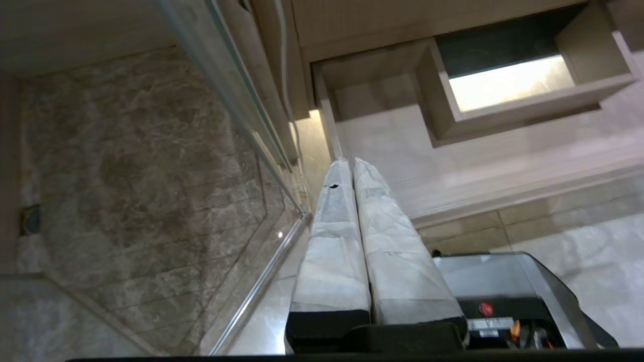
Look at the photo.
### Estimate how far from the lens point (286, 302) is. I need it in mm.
905 millimetres

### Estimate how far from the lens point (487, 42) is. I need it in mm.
847 millimetres

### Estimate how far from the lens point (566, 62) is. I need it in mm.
789 millimetres

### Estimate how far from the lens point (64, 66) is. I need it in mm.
1098 millimetres

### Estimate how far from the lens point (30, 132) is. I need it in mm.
1065 millimetres

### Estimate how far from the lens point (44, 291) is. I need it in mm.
929 millimetres

